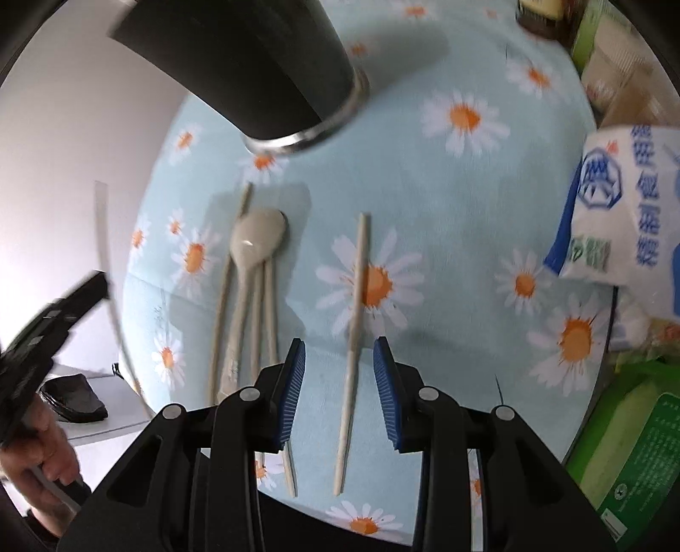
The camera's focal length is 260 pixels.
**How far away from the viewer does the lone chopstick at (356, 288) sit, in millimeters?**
Approximately 152 millimeters.

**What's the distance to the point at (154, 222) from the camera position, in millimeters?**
Approximately 235 millimeters.

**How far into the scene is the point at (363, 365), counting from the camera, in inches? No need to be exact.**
Approximately 6 inches.

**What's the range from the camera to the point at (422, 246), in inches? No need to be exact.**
Approximately 6 inches.

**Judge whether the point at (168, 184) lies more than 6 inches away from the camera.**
Yes.

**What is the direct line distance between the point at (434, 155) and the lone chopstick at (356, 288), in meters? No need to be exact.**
Approximately 0.10 meters.

